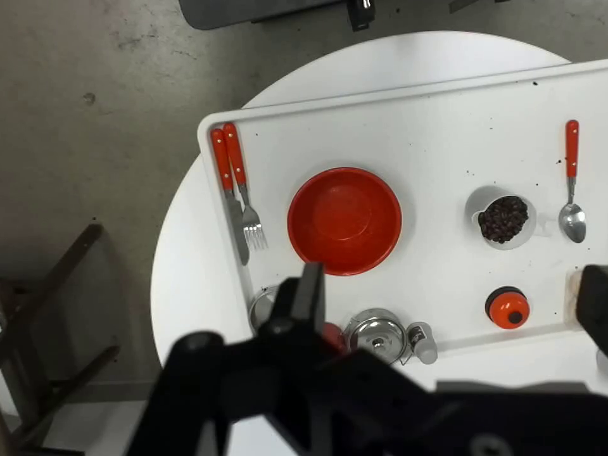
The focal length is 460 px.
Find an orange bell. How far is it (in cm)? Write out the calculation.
Location: (506, 304)
Edges: (492, 292), (523, 323)
Apparent size = √((523 − 492)² + (323 − 292)²) = 44 px
Actual size ≈ 6.9 cm
Distance from the camera = focal length × actual size / apparent size = 460 × 6.9 / 44 = 72.1 cm
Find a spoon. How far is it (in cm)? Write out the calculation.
Location: (572, 214)
Edges: (566, 128), (573, 241)
Apparent size = √((573 − 566)² + (241 − 128)²) = 113 px
Actual size ≈ 18.0 cm
Distance from the camera = focal length × actual size / apparent size = 460 × 18.0 / 113 = 73.3 cm
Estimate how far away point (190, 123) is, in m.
1.449
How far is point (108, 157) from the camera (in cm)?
146.4
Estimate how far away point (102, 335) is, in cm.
165.4
